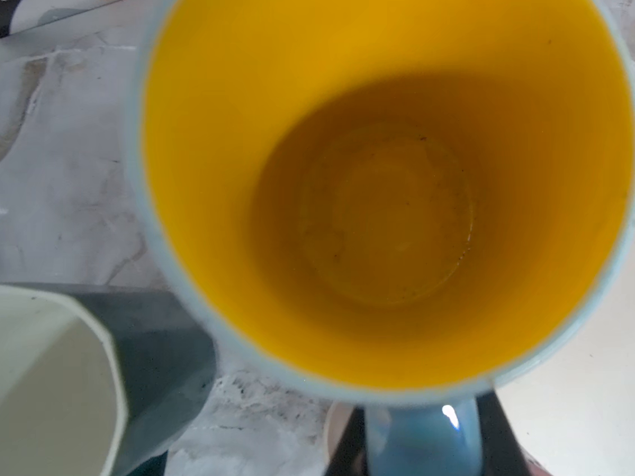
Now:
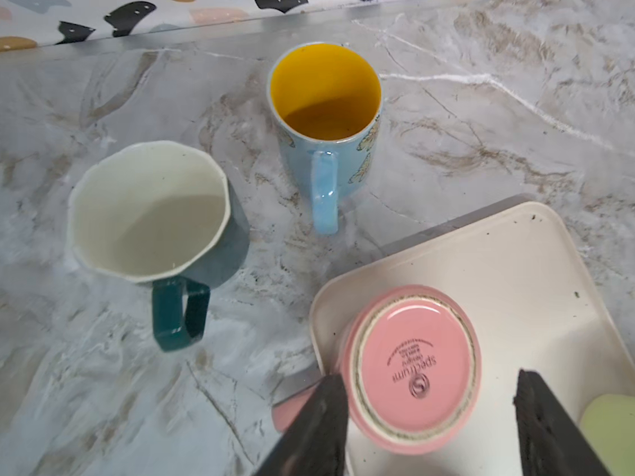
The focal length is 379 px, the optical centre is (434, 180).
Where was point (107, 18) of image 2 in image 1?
out of view
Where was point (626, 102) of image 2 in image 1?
out of view
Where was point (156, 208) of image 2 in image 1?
[46, 353]
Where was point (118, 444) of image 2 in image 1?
out of view
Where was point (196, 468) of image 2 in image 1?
out of view
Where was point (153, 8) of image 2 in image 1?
out of view
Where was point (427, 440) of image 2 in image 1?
out of view
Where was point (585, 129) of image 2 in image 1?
out of view
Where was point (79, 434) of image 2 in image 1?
out of view
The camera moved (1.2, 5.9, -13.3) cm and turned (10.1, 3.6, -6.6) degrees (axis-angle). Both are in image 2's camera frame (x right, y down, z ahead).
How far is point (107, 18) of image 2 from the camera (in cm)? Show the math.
In image 1: out of view, so can't triangulate
Depth ≈ 37.9 cm
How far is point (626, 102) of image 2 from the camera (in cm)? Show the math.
In image 1: out of view, so can't triangulate
Depth ≈ 51.5 cm
